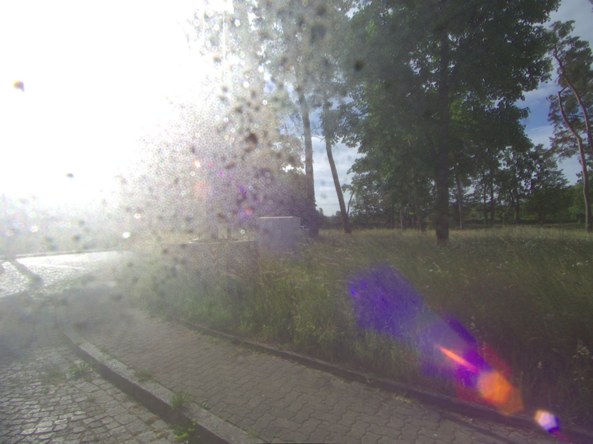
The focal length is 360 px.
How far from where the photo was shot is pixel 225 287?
576cm

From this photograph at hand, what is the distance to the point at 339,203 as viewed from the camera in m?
32.4

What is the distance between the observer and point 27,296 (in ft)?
28.1

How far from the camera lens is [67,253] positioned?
2250 cm

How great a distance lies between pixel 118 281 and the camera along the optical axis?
33.1 feet

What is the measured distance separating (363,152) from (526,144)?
854 centimetres

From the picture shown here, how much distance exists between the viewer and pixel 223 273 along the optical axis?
590 centimetres

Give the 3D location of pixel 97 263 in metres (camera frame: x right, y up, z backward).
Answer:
(-8.78, -1.78, -15.95)

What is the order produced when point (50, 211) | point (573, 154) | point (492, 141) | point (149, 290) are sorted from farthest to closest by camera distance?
point (50, 211) > point (573, 154) > point (492, 141) > point (149, 290)

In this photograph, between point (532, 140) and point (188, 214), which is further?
point (188, 214)

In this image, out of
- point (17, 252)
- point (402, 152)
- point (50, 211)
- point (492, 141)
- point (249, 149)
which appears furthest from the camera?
point (50, 211)

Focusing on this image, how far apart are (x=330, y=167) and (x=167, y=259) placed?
88.6 ft

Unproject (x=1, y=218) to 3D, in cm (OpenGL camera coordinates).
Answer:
(-4484, 56, -5492)

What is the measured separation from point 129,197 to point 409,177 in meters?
37.0

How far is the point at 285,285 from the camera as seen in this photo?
18.4 ft

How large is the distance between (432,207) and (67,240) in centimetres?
2422

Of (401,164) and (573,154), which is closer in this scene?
(401,164)

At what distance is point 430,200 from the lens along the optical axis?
18966mm

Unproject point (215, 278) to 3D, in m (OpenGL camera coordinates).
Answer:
(-1.45, -0.97, -6.52)

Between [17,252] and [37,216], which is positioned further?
[37,216]

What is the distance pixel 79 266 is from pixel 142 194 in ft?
108

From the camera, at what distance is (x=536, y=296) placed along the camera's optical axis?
3579mm

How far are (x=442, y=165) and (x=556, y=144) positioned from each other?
122 ft
